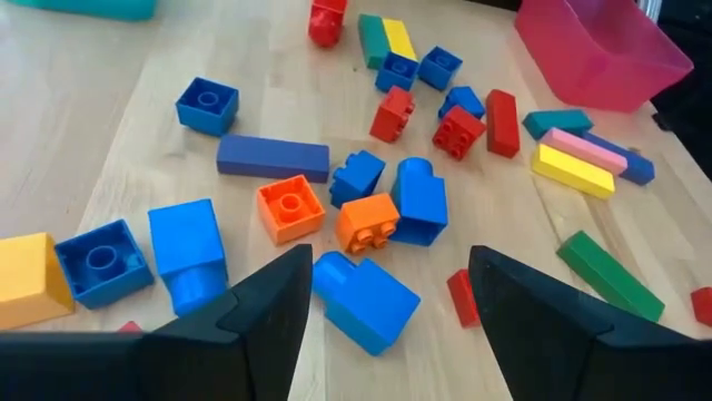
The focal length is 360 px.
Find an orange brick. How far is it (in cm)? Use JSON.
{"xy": [367, 221], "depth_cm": 21.5}
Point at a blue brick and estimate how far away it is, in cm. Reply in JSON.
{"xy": [366, 300], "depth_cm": 18.9}
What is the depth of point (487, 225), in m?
0.276
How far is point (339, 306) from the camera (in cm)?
18.8
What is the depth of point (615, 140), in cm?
38.3
